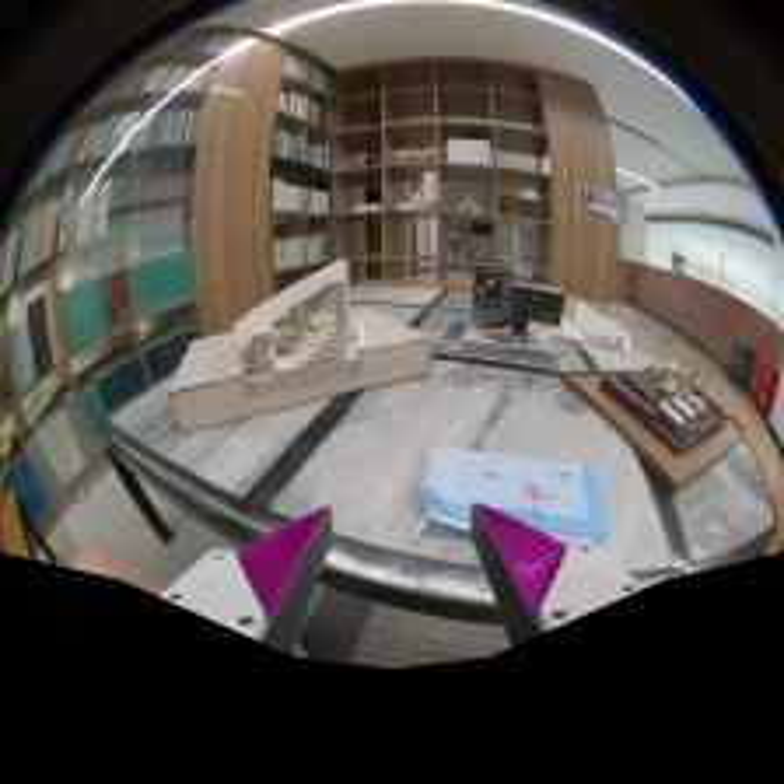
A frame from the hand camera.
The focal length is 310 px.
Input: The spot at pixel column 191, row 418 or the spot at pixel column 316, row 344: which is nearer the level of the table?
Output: the spot at pixel column 191, row 418
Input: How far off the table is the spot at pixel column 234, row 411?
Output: 17 millimeters
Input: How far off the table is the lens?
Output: 294 millimeters
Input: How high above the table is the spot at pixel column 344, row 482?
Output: 0 millimeters
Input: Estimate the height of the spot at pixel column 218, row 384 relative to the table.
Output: 77 millimeters
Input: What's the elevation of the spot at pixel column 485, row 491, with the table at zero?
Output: 15 millimeters
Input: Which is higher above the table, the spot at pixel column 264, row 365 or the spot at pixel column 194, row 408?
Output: the spot at pixel column 264, row 365
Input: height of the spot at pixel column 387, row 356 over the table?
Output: 60 millimeters
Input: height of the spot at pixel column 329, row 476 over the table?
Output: 0 millimeters
